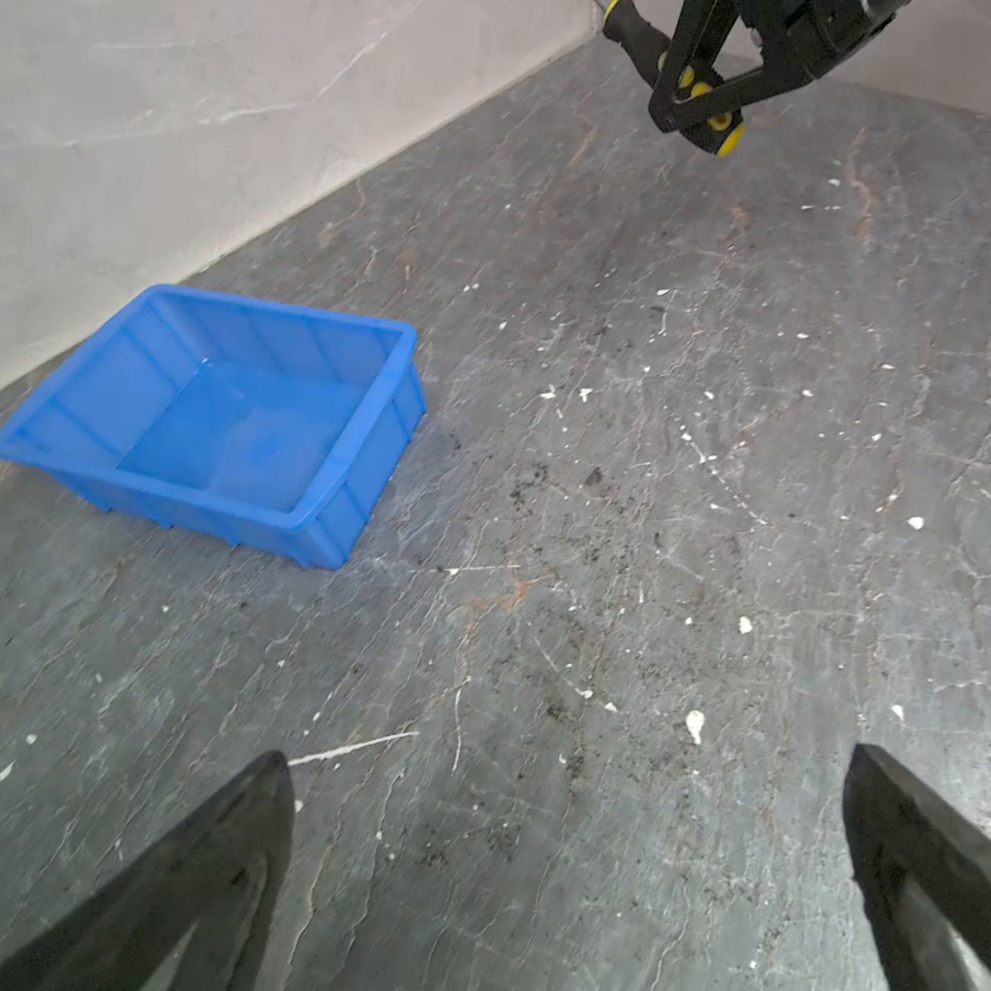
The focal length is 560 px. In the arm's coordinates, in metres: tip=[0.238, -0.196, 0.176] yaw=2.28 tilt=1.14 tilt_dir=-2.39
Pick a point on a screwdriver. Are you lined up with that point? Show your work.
Screwdriver: at (716, 135)
Going straight down, the gripper lands at: (603, 888)
Offset right in the image ≈ 0.076 m
Offset up in the image ≈ 0.279 m
Image right, in the arm's axes = (cos(yaw), sin(yaw)) = (cos(2.28), sin(2.28)) = (-0.651, 0.759)
Image up, in the arm's axes = (-sin(yaw), cos(yaw)) = (-0.759, -0.651)
Move = offset right × image right + offset up × image up = 0.076 × (-0.651, 0.759) + 0.279 × (-0.759, -0.651) = (-0.261, -0.124) m
Goal = tip + move = (0.238, -0.196) + (-0.261, -0.124) = (-0.023, -0.320) m
Length of the move = √((-0.261)² + (-0.124)²) = 0.289 m
Lined up (within 0.02 m)? 0.289 ≥ 0.02, so no
